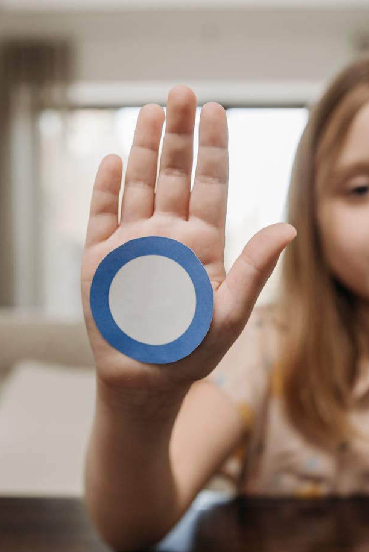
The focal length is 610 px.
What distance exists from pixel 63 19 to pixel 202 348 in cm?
492

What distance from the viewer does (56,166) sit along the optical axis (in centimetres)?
478

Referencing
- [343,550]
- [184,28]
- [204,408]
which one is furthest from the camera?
[184,28]

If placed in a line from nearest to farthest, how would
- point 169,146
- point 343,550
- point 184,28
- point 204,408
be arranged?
point 169,146 < point 343,550 < point 204,408 < point 184,28

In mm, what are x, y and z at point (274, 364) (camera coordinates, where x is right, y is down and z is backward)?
(131, 128, -887)

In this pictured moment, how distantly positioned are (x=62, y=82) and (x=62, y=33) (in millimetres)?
379

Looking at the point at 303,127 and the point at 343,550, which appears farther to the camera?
the point at 303,127

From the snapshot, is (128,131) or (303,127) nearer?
(303,127)

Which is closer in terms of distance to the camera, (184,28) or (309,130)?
(309,130)

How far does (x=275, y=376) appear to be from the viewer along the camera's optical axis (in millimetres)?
889

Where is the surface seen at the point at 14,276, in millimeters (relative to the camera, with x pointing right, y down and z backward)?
(-1334, 3, -4805)

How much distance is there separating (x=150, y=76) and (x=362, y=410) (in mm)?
4297

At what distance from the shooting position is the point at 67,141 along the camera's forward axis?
4.82m

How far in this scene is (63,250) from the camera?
510 cm

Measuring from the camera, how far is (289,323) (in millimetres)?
864

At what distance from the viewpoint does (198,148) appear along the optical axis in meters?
0.41

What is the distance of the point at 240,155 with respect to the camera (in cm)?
411

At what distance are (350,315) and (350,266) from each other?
0.15m

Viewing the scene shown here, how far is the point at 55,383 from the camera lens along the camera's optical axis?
1.53m

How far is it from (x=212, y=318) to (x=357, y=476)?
578 mm

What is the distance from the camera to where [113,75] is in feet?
15.7

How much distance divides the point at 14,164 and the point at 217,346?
4.72 meters

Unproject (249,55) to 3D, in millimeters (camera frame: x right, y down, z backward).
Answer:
(500, -1687, -4723)
